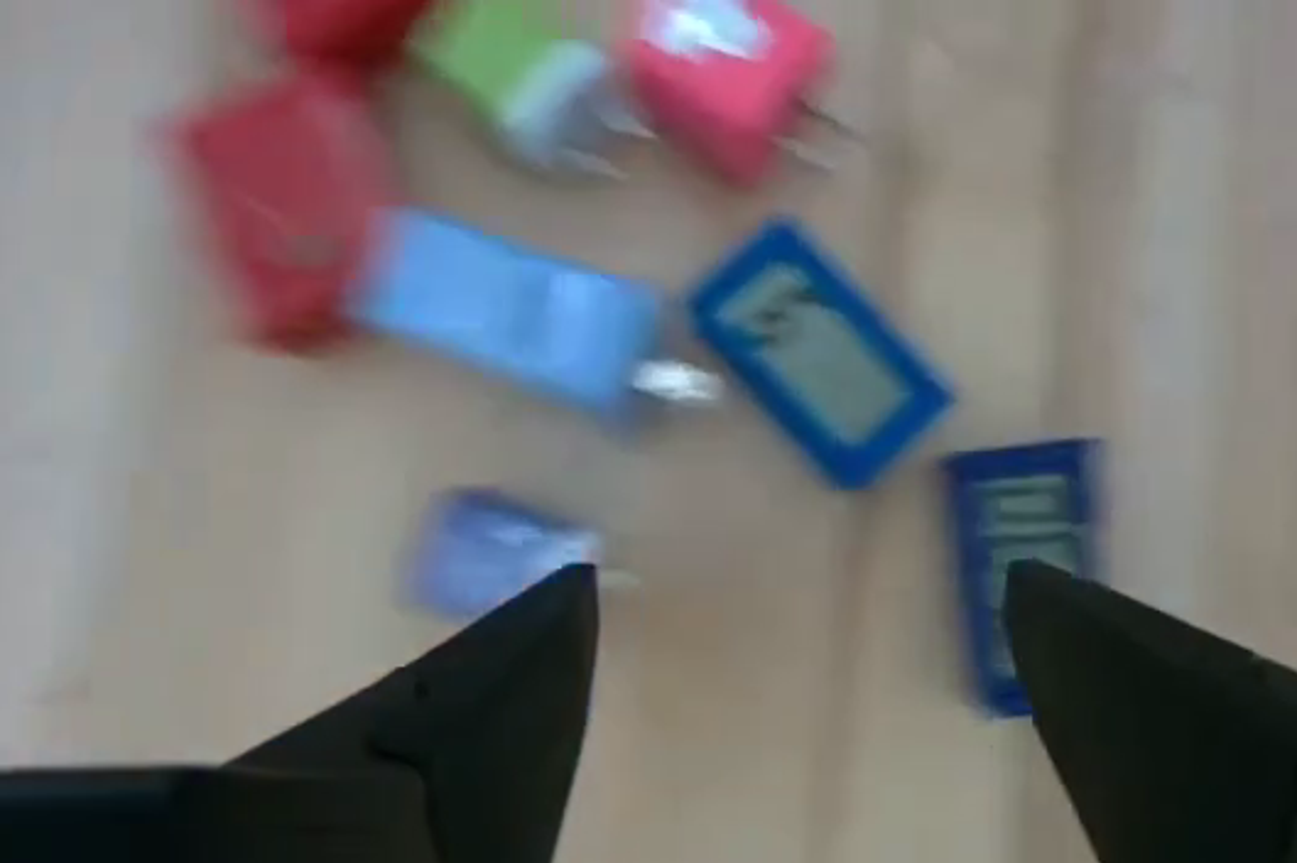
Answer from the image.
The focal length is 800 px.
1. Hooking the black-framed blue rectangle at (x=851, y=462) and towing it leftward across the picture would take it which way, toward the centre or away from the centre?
toward the centre
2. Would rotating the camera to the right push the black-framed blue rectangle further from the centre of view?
no
